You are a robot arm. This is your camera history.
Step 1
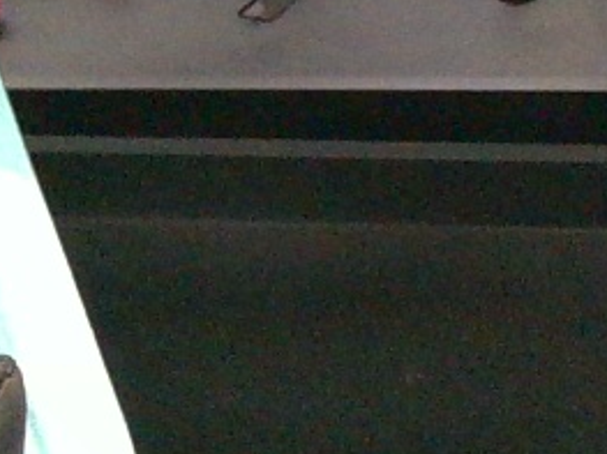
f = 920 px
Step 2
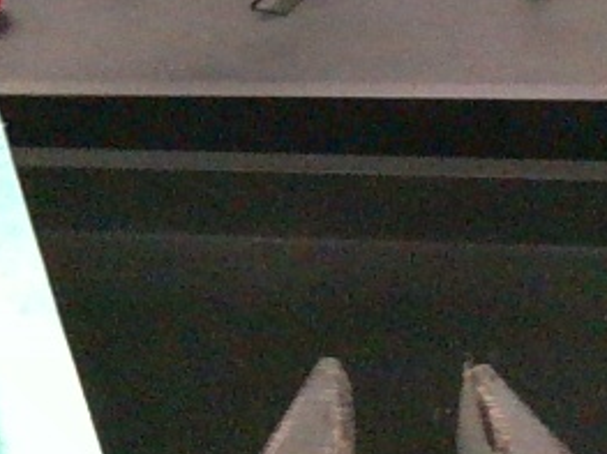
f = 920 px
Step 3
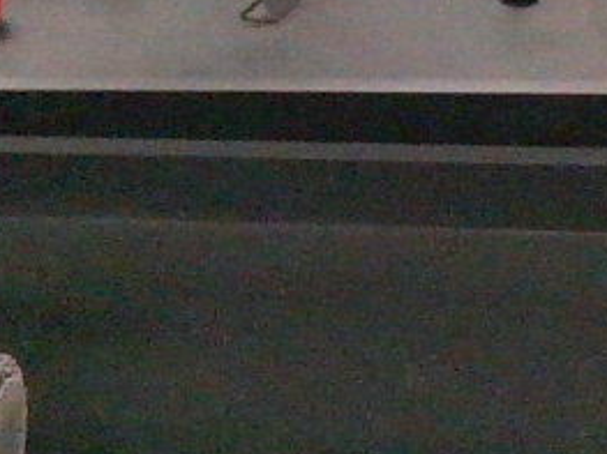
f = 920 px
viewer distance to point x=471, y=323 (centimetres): 70.3
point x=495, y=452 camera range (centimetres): 60.1
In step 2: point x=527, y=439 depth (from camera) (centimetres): 8.2
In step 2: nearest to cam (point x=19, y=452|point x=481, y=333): point x=19, y=452
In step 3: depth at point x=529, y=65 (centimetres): 102.8
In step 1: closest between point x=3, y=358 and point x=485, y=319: point x=3, y=358
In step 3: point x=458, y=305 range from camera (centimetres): 72.1
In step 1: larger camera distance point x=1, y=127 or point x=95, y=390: point x=1, y=127
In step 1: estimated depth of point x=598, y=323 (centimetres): 69.3
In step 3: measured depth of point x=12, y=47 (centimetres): 112.2
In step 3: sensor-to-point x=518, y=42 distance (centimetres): 107.5
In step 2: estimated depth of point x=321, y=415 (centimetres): 8.5
